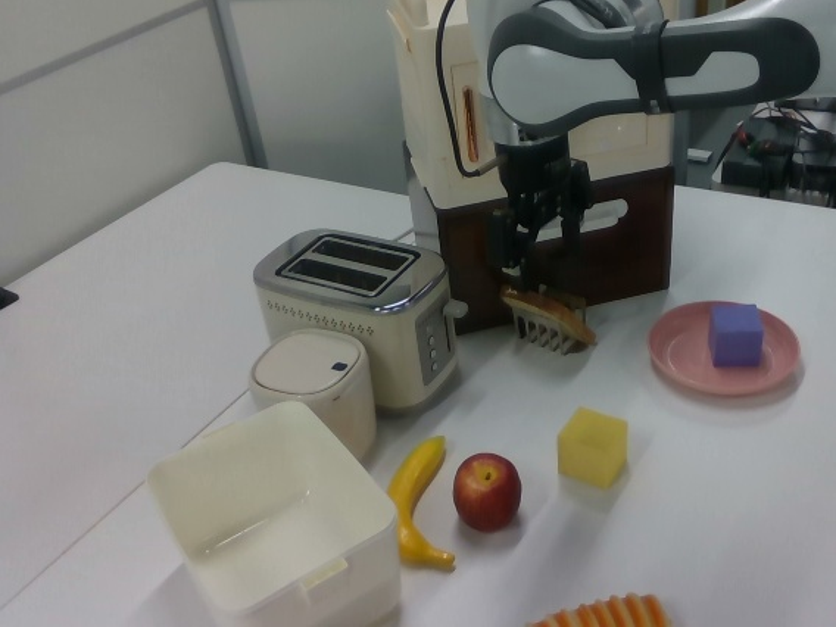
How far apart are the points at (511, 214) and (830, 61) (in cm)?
36.2
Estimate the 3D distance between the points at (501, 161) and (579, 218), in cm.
13.3
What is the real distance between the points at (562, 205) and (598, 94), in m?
0.26
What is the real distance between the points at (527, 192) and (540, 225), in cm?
4.7
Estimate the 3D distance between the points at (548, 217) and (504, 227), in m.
0.07
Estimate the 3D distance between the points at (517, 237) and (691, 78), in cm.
31.5
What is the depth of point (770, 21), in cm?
61.0
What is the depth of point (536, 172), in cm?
87.6
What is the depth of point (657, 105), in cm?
67.1
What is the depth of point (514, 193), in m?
0.90
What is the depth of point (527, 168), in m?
0.87
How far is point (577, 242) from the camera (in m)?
0.99
